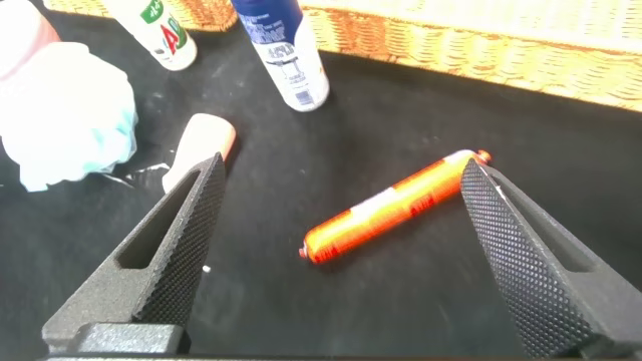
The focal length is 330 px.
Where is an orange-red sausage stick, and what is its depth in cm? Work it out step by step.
Position in the image: (391, 205)
Opposite edges: (305, 253), (488, 155)
Span in pixels = √((488 - 305)² + (253 - 155)²) = 208 px
Actual span ≈ 17.7 cm
Distance from the camera = focal length × actual span / span in pixels = 330 × 17.7 / 208 = 28.1 cm
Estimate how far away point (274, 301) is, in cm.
29.3
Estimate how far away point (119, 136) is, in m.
0.357
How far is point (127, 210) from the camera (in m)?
0.368
